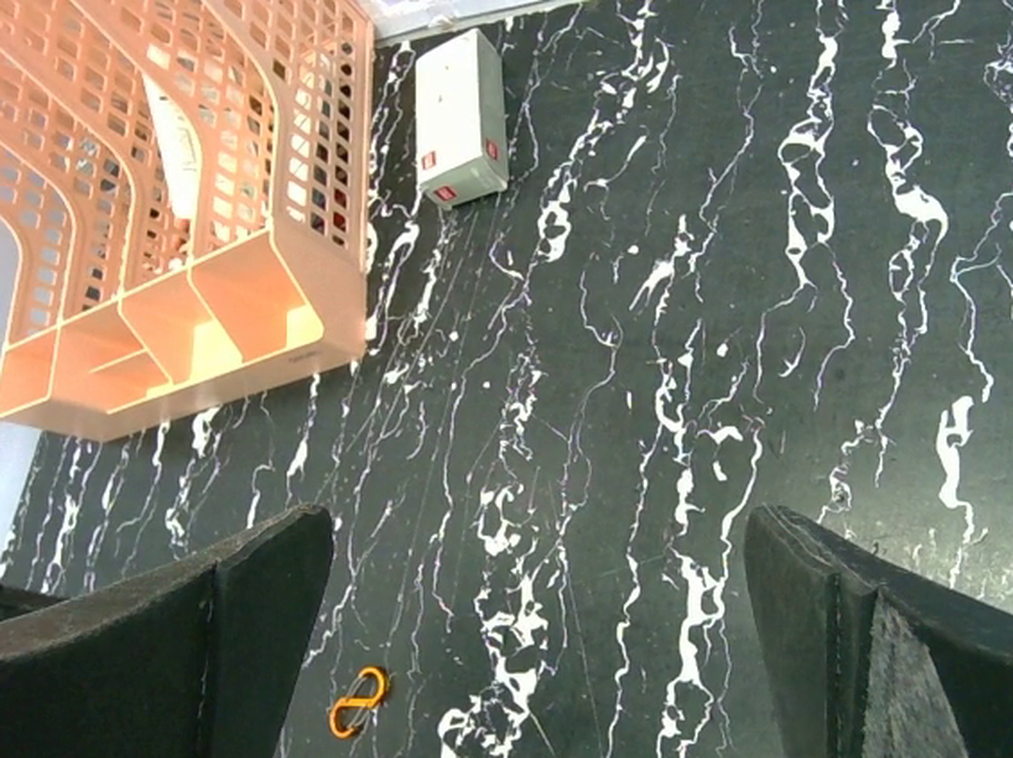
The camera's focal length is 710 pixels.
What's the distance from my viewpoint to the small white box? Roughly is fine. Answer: About 19 inches
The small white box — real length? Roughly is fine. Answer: About 5 inches
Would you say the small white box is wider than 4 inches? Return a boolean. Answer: False
